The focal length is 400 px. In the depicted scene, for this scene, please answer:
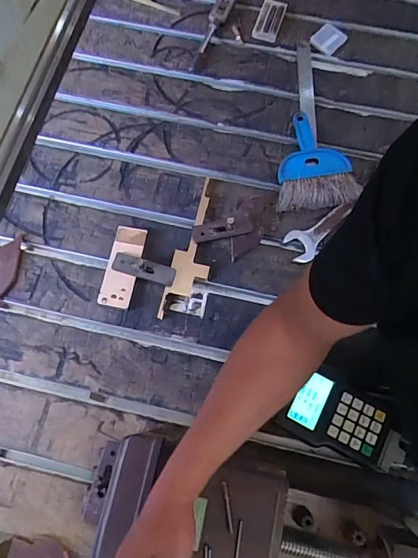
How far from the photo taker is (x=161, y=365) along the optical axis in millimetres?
583

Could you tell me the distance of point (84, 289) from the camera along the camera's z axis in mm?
617

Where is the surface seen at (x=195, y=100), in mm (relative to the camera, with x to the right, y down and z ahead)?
(-25, -328, 728)

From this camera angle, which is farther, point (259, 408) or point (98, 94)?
point (98, 94)

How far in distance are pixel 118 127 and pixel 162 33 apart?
9.11 inches

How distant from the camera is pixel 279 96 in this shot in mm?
738

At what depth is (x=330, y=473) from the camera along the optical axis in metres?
0.545

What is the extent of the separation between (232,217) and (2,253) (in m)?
0.369

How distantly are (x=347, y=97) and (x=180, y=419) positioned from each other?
2.105 ft

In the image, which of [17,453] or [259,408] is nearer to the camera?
[259,408]

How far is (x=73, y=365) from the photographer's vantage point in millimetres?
581

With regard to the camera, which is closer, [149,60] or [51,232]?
[51,232]

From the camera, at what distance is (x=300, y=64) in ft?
2.542

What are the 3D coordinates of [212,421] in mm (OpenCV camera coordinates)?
(3, 143, 398)

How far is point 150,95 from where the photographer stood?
722mm

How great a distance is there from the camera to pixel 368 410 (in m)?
0.533

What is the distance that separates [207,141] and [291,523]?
58.8cm

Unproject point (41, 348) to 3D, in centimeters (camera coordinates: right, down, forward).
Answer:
(-24.7, 10.3, 58.7)

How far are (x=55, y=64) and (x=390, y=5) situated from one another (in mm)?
775

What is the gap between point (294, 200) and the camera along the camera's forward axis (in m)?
0.653

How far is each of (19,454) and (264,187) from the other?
55.0 centimetres

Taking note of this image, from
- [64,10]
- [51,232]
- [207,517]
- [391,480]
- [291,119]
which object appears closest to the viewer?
[64,10]

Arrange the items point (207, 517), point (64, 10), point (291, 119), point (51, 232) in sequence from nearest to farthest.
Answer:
point (64, 10), point (207, 517), point (51, 232), point (291, 119)
